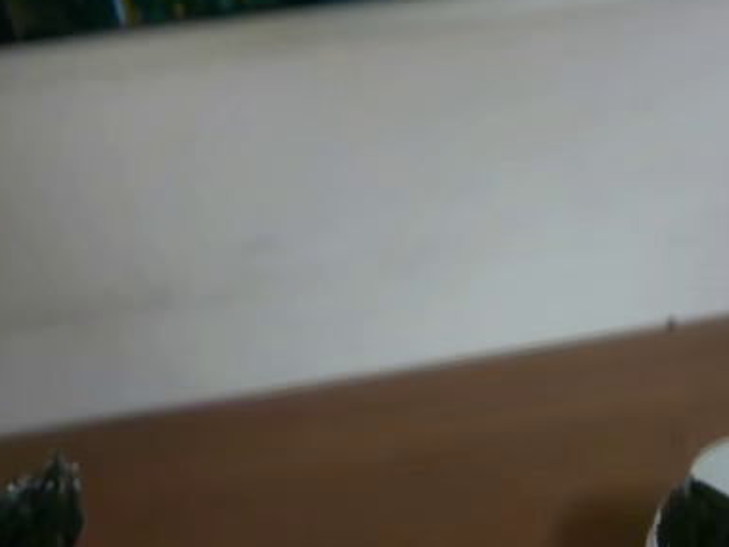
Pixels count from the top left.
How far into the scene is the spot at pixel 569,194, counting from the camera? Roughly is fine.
The camera is 67 cm from the spot at pixel 569,194.

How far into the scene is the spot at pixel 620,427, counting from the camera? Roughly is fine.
The camera is 56 cm from the spot at pixel 620,427.

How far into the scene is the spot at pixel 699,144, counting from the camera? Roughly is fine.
The camera is 66 cm from the spot at pixel 699,144.

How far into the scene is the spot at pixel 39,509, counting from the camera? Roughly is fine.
The camera is 8 cm from the spot at pixel 39,509.

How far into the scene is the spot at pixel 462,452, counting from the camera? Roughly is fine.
The camera is 56 cm from the spot at pixel 462,452.

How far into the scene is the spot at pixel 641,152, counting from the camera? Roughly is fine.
The camera is 66 cm from the spot at pixel 641,152.

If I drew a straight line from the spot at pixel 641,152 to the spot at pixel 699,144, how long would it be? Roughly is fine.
About 7 cm apart.

